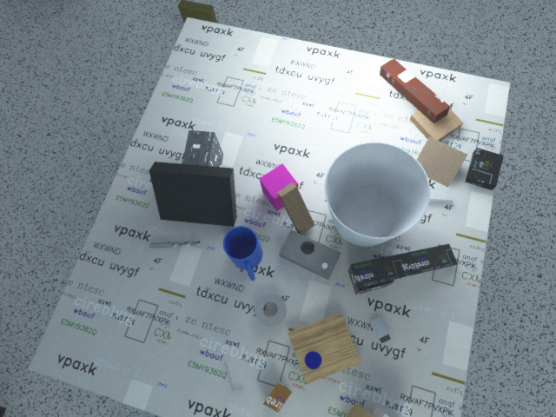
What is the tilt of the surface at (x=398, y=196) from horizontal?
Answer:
81°
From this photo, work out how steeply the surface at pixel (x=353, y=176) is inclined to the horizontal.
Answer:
81°
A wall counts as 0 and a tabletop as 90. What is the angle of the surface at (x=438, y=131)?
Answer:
90°
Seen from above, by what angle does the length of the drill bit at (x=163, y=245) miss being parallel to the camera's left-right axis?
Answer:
2°
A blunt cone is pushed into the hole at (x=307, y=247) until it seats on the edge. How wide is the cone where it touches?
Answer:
3.1 cm
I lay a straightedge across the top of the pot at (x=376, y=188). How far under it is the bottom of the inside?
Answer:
17.2 cm
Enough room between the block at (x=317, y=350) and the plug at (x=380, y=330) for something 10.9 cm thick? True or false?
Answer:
False
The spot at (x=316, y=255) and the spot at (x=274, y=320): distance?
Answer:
16.6 cm
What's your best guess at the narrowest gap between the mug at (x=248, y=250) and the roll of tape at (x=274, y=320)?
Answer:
4.0 cm
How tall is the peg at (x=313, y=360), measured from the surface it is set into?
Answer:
0.7 cm
